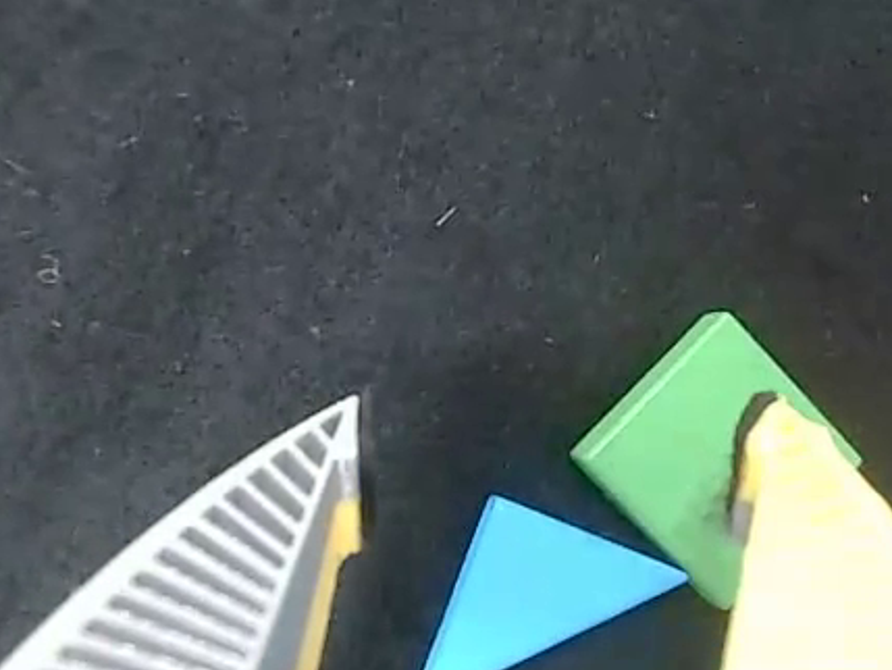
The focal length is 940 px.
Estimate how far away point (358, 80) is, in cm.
15.8
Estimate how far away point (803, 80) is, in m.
0.17
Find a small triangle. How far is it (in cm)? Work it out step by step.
Location: (539, 583)
Opposite edges: (486, 504), (554, 644)
Apparent span = √((554 - 486)² + (644 - 504)²) = 156 px
Real span ≈ 2.5 cm
Distance = focal length · real span / apparent span = 940 · 2.5 / 156 = 15.1 cm
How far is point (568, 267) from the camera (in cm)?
16.0
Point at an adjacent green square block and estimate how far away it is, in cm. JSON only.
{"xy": [660, 450], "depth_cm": 15.2}
